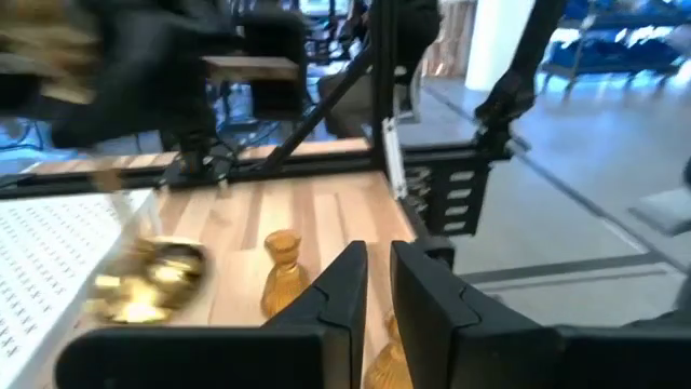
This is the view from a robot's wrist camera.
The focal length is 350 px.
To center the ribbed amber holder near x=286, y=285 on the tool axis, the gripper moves 85 mm to the left and 187 mm down.
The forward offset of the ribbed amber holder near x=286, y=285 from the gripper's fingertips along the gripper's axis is 262 mm.
